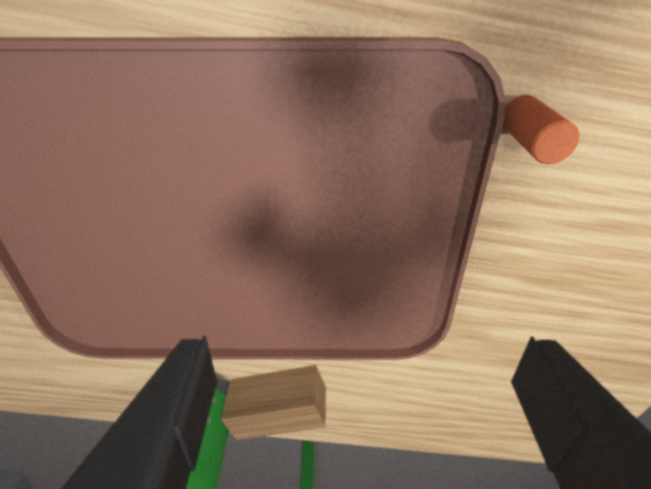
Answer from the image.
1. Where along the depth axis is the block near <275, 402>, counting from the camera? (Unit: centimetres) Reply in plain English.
From the lens, the block near <275, 402> is about 33.4cm away.
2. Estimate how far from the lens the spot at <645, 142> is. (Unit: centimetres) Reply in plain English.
In camera coordinates, the spot at <645, 142> has a depth of 23.4cm.
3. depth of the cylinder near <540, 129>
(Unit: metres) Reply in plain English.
In this image, the depth of the cylinder near <540, 129> is roughly 0.187m.
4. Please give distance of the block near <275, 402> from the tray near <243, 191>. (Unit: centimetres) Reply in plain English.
A straight line from the block near <275, 402> to the tray near <243, 191> would be 18.4cm long.
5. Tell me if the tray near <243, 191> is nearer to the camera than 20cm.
No.
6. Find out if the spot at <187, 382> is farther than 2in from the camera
Yes.
